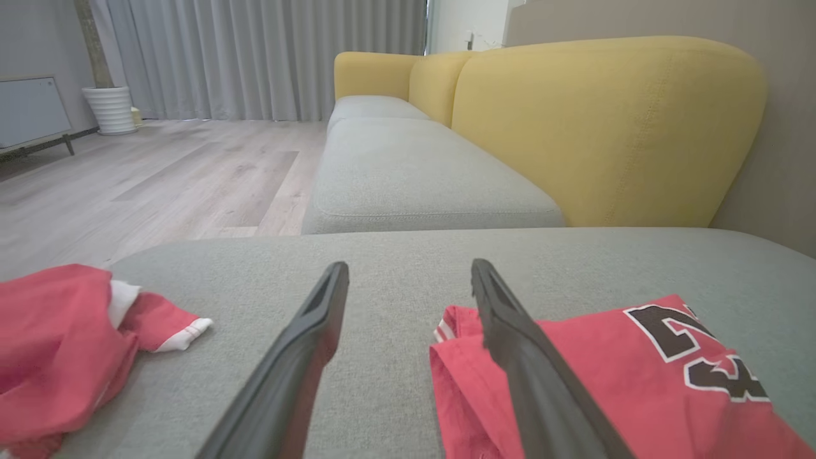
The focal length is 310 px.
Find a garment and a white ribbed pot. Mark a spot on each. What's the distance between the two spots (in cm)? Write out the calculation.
Garment: at (676, 389), depth ~ 18.8 cm
White ribbed pot: at (109, 99), depth ~ 241.7 cm
Gap in the image plane ~ 290.0 cm
Depth gap = 241.7 - 18.8 = 222.9 cm
Total distance = sqrt(gap in the image plane**2 + depth gap**2) = sqrt(290.0**2 + 222.9**2) = 365.8 cm
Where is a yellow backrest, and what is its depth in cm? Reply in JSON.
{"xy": [619, 118], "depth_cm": 58.9}
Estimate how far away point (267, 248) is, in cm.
39.9
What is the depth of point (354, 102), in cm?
208.3
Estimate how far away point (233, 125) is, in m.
3.092
